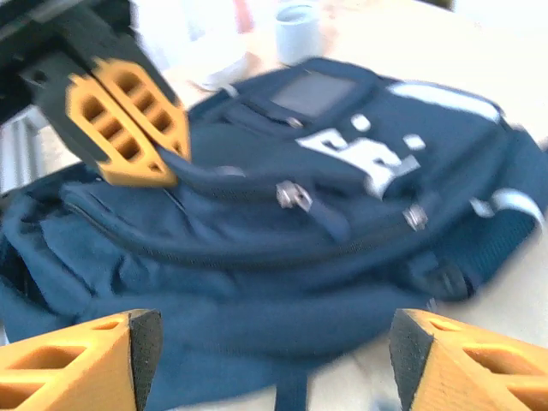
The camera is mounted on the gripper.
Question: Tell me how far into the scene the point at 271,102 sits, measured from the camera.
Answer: Around 41.3 centimeters.

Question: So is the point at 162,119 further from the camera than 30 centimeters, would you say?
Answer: No.

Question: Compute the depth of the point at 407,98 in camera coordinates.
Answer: Around 36.1 centimeters.

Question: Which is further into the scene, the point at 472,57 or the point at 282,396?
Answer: The point at 472,57.

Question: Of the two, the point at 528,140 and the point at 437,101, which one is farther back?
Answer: The point at 437,101.

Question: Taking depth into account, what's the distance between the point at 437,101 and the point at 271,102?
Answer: Around 18.7 centimeters.

